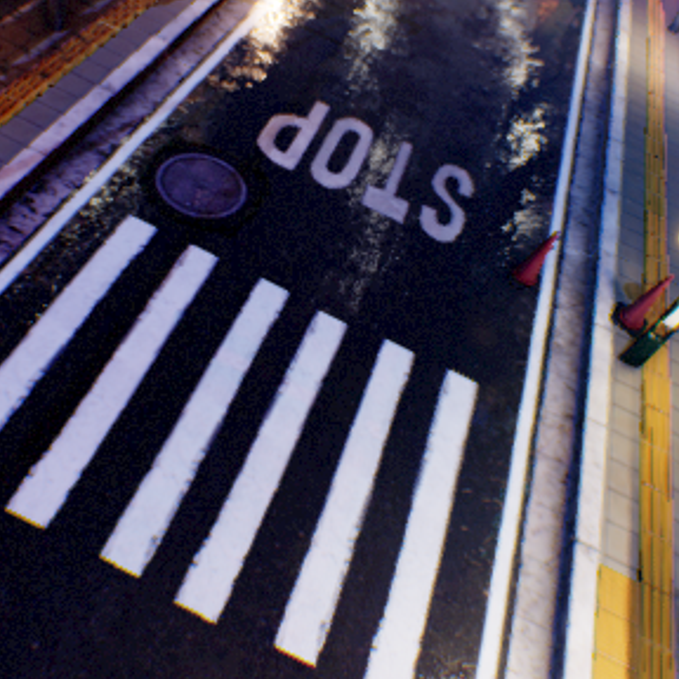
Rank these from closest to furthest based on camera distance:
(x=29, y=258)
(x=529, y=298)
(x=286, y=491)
(x=286, y=491), (x=29, y=258), (x=529, y=298)

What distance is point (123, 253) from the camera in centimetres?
756

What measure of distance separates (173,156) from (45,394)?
11.1ft

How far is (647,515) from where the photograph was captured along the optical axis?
7.55 meters

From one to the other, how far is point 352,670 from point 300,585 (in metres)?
0.70

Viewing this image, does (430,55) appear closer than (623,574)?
No

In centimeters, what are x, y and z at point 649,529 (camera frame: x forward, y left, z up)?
(746, -286, -168)

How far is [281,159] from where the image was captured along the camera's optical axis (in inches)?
360

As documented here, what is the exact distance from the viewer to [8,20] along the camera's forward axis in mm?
8695

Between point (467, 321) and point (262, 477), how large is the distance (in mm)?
3104

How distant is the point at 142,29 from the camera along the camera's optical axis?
30.9 feet

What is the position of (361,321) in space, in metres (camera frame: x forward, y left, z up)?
(8.05, -0.23, 0.24)

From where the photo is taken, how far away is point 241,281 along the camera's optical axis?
25.7ft

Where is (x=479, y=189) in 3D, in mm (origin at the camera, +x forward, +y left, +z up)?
(10036, -1884, 2073)

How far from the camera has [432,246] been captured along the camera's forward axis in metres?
9.08

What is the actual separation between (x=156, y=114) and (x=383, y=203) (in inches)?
118

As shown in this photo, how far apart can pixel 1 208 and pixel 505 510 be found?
5650 millimetres

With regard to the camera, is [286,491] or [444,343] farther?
[444,343]

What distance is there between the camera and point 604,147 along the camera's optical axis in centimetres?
1146

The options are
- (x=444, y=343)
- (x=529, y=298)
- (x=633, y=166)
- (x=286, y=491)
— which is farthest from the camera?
(x=633, y=166)

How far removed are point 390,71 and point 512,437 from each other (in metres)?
6.06

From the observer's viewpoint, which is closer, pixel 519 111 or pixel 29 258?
pixel 29 258

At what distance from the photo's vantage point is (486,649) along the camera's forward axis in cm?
654
